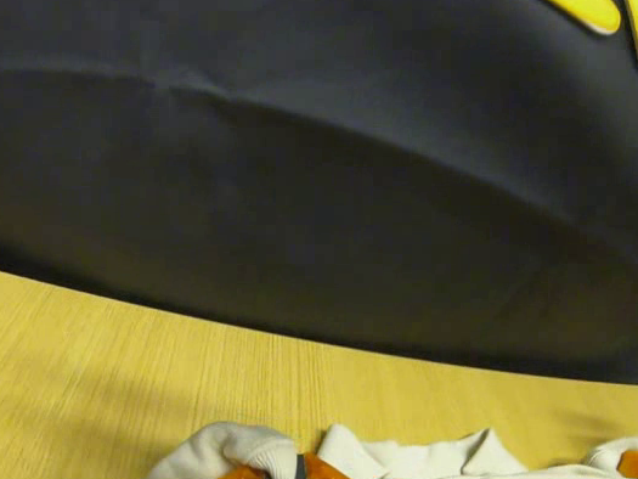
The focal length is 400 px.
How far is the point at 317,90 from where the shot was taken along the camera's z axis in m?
0.212

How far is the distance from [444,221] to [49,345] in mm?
278

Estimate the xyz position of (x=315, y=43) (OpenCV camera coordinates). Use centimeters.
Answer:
(0.0, -12.9, 19.8)

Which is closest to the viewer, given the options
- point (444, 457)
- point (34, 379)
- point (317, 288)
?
point (34, 379)

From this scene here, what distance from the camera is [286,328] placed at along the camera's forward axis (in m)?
0.299

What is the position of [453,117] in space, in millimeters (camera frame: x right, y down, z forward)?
(83, -88, 222)

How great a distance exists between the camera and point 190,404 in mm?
199

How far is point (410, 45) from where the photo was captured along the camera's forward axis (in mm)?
200

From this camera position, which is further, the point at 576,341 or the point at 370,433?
the point at 576,341

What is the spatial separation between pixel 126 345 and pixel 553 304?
13.86 inches

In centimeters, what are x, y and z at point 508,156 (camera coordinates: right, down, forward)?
(12.6, -6.7, 23.5)

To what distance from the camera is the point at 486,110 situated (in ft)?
0.719

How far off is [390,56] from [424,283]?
18.2 cm

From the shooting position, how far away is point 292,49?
0.653 feet

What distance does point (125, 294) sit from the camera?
0.273m

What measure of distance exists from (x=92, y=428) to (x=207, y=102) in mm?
218

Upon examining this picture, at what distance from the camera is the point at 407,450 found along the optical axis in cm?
21.1

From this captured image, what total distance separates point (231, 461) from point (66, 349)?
0.151m

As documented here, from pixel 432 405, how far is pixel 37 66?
1.300ft

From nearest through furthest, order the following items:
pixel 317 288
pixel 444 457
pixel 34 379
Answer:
pixel 34 379 < pixel 444 457 < pixel 317 288

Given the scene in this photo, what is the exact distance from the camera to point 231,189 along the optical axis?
0.784 ft

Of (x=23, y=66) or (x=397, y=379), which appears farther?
(x=397, y=379)

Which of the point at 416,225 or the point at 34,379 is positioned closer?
the point at 34,379
